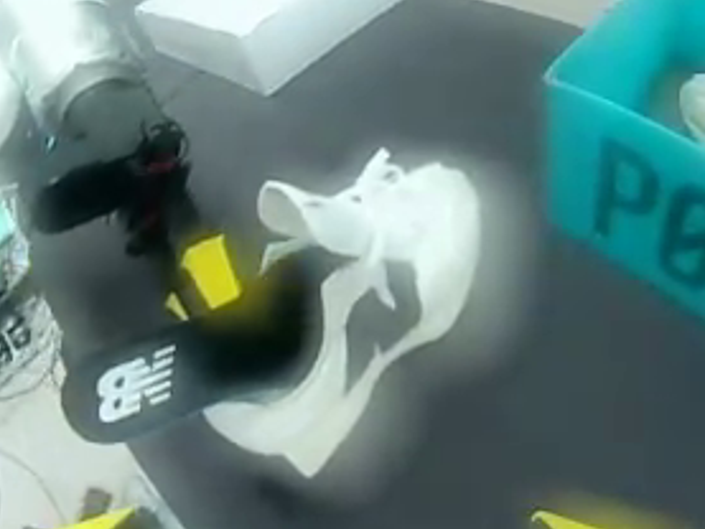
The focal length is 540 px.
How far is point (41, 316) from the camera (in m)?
1.785
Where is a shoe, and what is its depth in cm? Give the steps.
Location: (400, 219)
Endpoints: (308, 476), (387, 152)
Apparent span = sqrt((387 - 308)**2 + (476 - 152)**2) = 333 px
Actual span ~ 25.4 cm
Distance = focal length * actual span / apparent span = 540 * 25.4 / 333 = 41.2 cm
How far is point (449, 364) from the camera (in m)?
0.414
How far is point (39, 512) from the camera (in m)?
1.394
